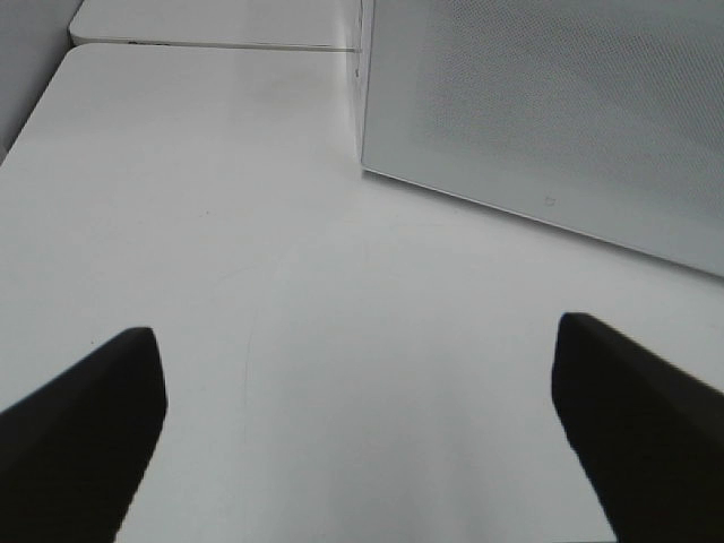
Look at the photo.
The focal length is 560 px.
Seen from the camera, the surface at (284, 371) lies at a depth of 15.7 inches.
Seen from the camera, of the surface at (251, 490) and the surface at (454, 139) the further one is the surface at (454, 139).
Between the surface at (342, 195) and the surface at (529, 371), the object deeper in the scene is the surface at (342, 195).
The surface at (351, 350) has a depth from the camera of 16.3 inches.
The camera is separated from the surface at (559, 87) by 15.3 inches.
